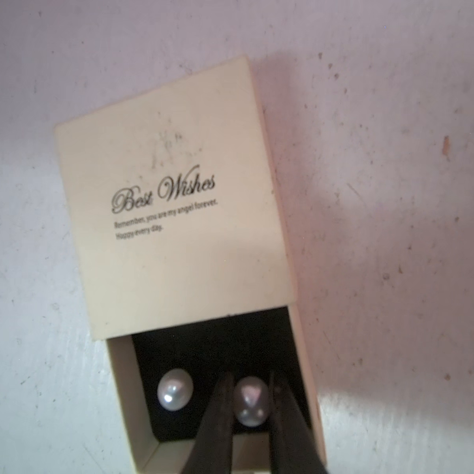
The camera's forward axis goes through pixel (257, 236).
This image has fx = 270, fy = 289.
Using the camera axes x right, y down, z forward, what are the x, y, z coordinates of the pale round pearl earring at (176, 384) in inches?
(-1.2, 2.2, 4.2)
